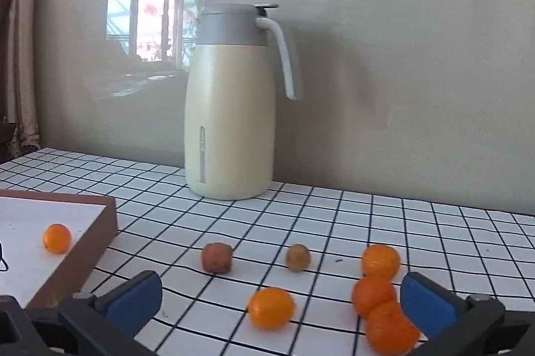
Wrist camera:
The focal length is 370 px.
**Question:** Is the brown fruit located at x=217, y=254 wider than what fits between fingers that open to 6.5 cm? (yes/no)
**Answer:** no

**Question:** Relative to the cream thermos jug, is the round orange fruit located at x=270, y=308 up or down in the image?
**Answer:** down

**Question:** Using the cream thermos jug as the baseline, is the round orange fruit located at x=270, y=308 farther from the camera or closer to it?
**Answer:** closer

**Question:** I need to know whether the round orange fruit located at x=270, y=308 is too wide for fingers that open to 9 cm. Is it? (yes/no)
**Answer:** no

